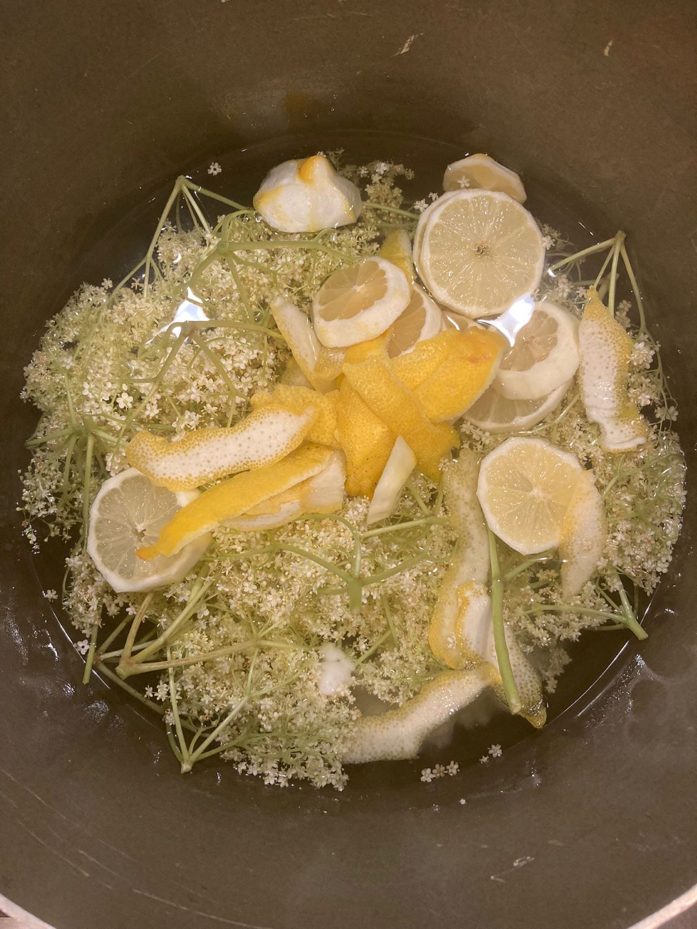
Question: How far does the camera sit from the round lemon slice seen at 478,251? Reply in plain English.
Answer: Depth: 0.315 metres.

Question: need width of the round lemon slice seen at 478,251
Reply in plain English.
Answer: Around 0.052 metres across.

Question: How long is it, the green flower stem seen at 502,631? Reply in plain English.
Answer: Approximately 0.072 metres.

